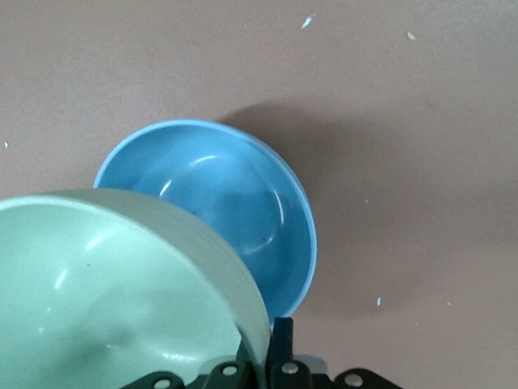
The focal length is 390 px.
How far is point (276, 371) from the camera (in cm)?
11.6
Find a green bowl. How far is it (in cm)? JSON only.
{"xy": [105, 287], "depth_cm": 18.0}
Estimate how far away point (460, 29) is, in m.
0.203
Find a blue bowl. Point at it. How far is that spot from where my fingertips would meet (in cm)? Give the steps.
Where the fingertips would meet: pixel (269, 338), depth ≈ 16.4 cm
Blue bowl: pixel (211, 169), depth ≈ 24.7 cm
Forward = object depth - fingertip depth = 24.7 - 16.4 = 8.3 cm
Right of the fingertips ≈ -4.3 cm
Down from the fingertips ≈ -7.8 cm
Distance = √(forward² + right² + down²) = √(8.3² + (-4.3)² + (-7.8)²) = 12.2 cm
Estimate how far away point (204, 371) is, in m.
0.180
